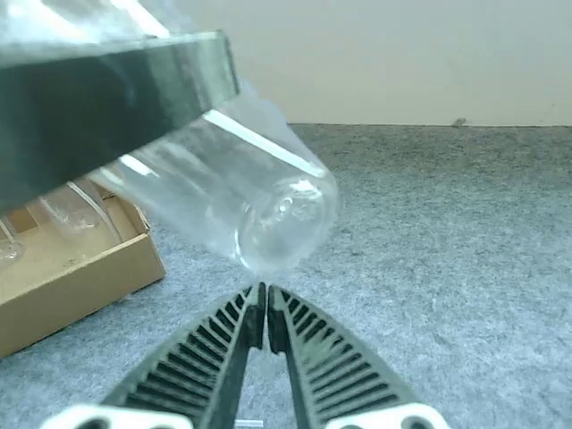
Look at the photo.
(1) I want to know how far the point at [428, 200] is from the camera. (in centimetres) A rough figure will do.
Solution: About 33 centimetres
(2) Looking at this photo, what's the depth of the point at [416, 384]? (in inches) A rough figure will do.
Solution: About 8 inches
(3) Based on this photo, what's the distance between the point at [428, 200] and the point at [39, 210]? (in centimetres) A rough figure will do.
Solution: About 34 centimetres
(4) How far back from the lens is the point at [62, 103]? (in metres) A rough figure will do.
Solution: About 0.06 metres
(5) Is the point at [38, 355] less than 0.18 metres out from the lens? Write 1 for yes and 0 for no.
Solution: 0
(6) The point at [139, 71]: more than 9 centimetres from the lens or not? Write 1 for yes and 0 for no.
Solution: 0
